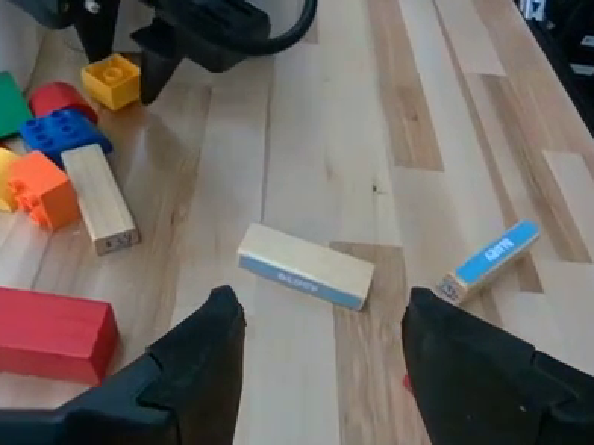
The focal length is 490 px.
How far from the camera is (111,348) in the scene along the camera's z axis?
9.24 inches

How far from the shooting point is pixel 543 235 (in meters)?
0.34

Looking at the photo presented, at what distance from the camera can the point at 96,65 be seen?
0.35 meters

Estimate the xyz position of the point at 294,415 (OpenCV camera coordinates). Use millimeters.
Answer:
(-1, 93, 235)

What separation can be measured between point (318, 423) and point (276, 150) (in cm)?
19.0

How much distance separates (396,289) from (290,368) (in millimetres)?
82

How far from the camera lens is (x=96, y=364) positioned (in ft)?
0.71

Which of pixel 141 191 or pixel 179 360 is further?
pixel 141 191

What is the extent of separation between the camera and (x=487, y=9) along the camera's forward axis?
0.55 meters

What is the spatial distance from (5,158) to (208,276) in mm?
141

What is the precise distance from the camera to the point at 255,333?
0.848ft

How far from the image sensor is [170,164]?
0.33 meters

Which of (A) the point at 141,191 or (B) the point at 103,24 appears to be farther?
(B) the point at 103,24

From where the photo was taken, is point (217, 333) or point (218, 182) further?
point (218, 182)

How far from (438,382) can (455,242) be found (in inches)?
9.73

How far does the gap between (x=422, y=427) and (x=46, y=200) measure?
0.23m

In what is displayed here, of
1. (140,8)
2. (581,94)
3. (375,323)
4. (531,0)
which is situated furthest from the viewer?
(531,0)

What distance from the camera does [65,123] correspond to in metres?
0.31

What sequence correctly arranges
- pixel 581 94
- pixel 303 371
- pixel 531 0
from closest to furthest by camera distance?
pixel 303 371 → pixel 581 94 → pixel 531 0

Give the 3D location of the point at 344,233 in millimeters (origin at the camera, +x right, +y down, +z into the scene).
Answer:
(30, 7, 312)

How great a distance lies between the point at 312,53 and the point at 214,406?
0.41 meters

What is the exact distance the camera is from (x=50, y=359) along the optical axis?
210mm

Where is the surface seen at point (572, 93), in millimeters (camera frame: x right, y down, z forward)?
(252, -119, 460)
